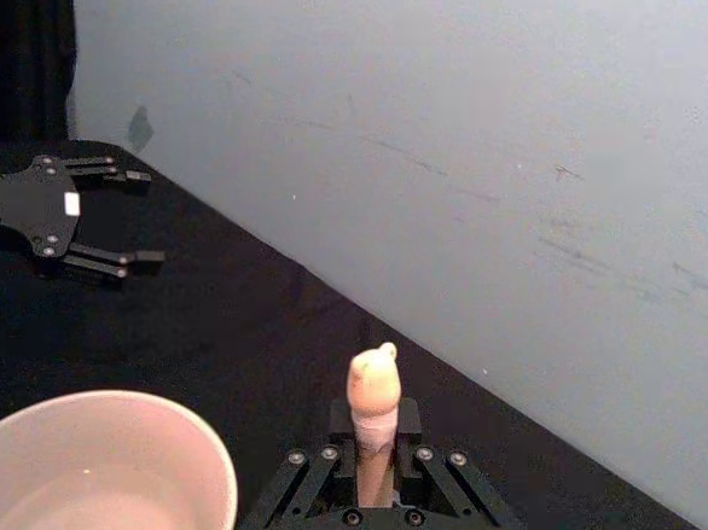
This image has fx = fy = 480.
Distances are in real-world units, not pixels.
Euclidean the spot at (358,525)–the spot at (185,192):
0.654 metres.
the spot at (541,529)–the spot at (570,499) distance:
0.046 metres.
more distant: the spot at (551,441) or the spot at (541,529):
The spot at (551,441).
deeper object, the spot at (125,226) vs the spot at (358,525):
The spot at (125,226).
the spot at (21,528) or the spot at (185,192) farther away:
The spot at (185,192).
Distance (the spot at (551,441), the spot at (21,528)):
0.395 metres.
